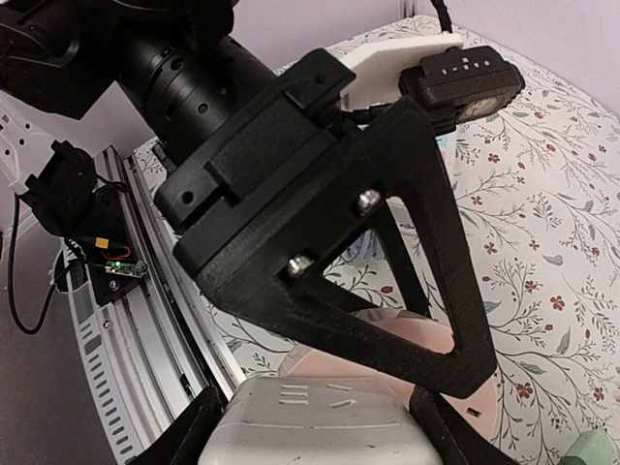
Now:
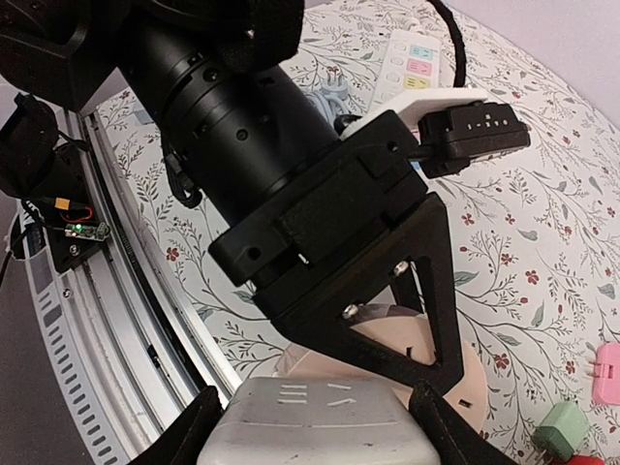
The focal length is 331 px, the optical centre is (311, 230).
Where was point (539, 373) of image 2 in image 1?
[564, 401]
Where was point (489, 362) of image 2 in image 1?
[512, 392]
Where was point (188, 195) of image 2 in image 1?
moved
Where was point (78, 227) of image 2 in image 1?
[118, 264]
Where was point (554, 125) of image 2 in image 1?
[579, 143]
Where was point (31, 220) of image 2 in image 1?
[74, 256]
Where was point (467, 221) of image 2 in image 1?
[490, 250]
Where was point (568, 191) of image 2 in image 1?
[595, 210]
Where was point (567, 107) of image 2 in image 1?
[591, 122]
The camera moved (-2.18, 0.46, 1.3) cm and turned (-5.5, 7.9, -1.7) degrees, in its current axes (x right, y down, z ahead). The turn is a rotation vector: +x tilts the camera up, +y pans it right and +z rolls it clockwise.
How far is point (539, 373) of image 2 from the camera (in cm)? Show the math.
Same point in image 1: (564, 401)
Lens distortion: too large to triangulate
Depth by eye ≈ 24.1 cm
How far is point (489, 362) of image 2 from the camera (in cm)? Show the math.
Same point in image 1: (512, 392)
Lens distortion: too large to triangulate
Depth by eye ≈ 25.0 cm
